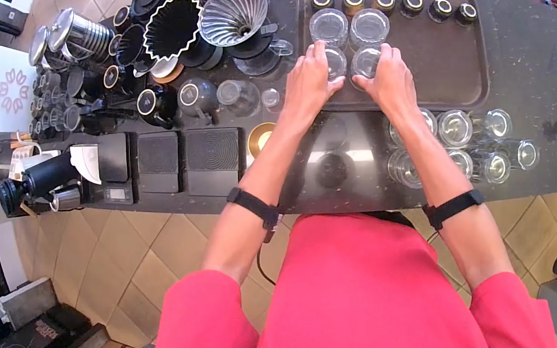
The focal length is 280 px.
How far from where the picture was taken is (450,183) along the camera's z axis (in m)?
0.323

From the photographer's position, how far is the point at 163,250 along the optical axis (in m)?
1.717

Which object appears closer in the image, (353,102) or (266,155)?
(266,155)

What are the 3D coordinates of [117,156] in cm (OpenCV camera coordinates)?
(-45.3, -4.3, 67.7)

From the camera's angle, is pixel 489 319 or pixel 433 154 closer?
pixel 489 319

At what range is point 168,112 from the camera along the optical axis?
0.659 m

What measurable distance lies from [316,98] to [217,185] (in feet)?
1.063

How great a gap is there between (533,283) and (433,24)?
6.567ft

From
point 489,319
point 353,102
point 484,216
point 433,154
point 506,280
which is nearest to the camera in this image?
point 489,319

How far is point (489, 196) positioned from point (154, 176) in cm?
85.9

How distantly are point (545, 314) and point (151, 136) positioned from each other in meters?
0.832

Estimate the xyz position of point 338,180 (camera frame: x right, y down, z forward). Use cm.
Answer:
(26.8, 2.8, 123.0)

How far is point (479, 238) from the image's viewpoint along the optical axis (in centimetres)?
27.6

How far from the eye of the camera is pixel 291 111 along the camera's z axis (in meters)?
0.419

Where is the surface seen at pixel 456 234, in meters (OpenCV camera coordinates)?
(0.229, 0.083, 0.304)

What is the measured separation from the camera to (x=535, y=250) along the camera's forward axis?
4.189 feet

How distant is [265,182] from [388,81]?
24.5 cm

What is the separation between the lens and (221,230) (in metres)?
0.355

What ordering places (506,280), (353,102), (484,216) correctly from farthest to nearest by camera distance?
1. (353,102)
2. (484,216)
3. (506,280)

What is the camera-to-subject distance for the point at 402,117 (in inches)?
14.79

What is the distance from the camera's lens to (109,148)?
68.9 centimetres

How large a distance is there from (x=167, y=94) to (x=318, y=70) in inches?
16.71
